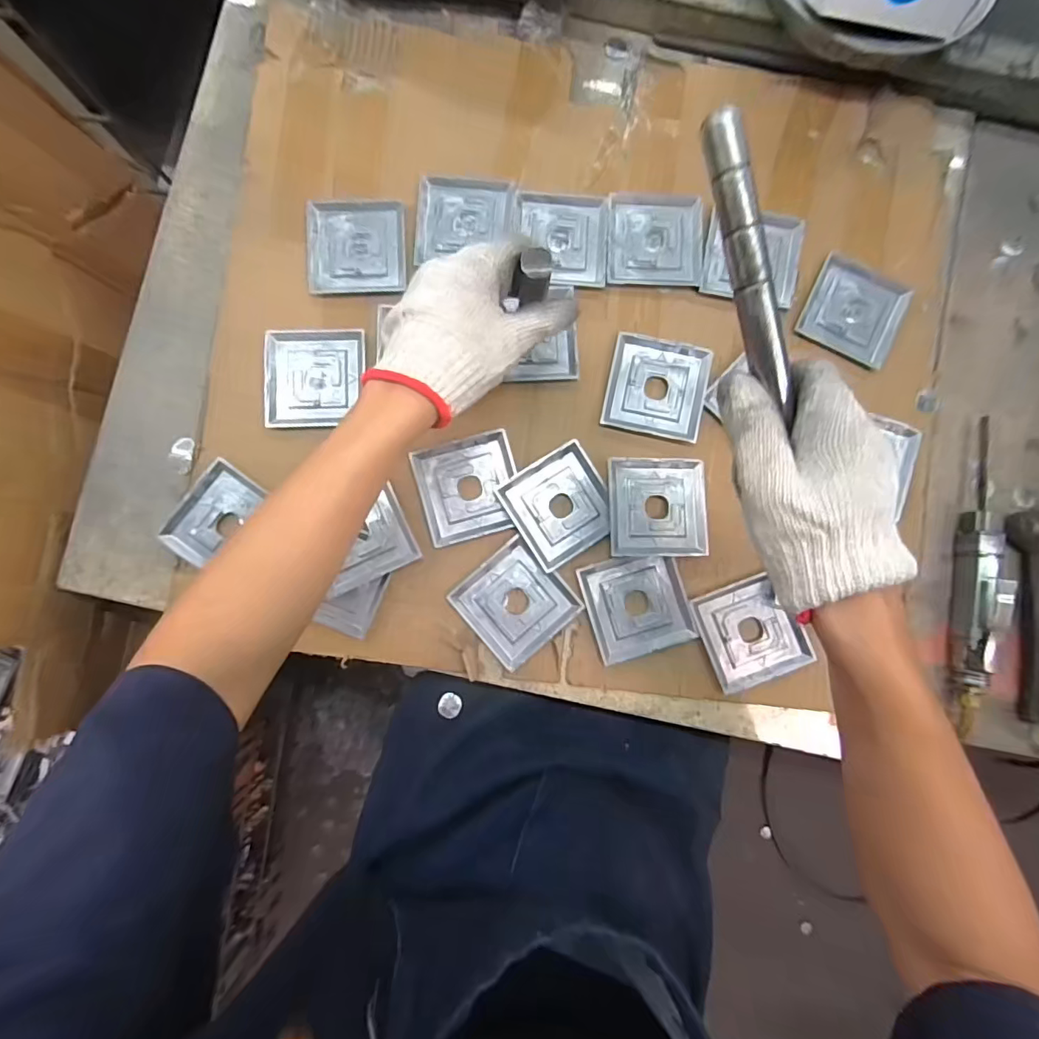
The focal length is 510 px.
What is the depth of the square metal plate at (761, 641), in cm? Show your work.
Edge pixels: (733, 583), (771, 680)
Physical span parallel to the image plane: about 9.4 cm
Apparent span = sqrt((771 - 733)^2 + (680 - 583)^2) = 104 px
Depth = focal length * physical span / apparent span = 510 * 9.4 / 104 = 46.1 cm
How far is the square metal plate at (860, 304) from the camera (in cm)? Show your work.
Edge pixels: (810, 290), (897, 333)
Physical span parallel to the image plane: about 9.4 cm
Apparent span = sqrt((897 - 810)^2 + (333 - 290)^2) = 97 px
Depth = focal length * physical span / apparent span = 510 * 9.4 / 97 = 49.4 cm
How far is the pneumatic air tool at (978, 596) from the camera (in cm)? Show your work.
Edge pixels: (989, 417), (964, 739)
Physical span parallel to the image plane: about 29.2 cm
Apparent span = sqrt((989 - 964)^2 + (739 - 417)^2) = 323 px
Depth = focal length * physical span / apparent span = 510 * 29.2 / 323 = 46.1 cm
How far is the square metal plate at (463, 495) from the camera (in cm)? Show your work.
Edge pixels: (419, 499), (516, 472)
Physical span parallel to the image plane: about 9.2 cm
Apparent span = sqrt((516 - 419)^2 + (499 - 472)^2) = 101 px
Depth = focal length * physical span / apparent span = 510 * 9.2 / 101 = 46.5 cm
